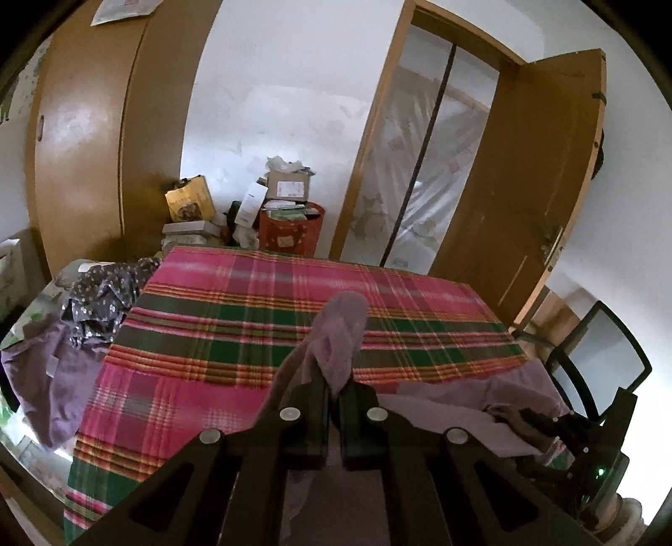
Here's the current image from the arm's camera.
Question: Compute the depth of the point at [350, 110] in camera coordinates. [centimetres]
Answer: 105.0

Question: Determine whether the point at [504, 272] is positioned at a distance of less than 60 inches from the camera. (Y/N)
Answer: Y

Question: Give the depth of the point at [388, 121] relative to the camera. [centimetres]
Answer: 130.8

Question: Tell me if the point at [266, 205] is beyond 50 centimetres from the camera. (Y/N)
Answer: Y

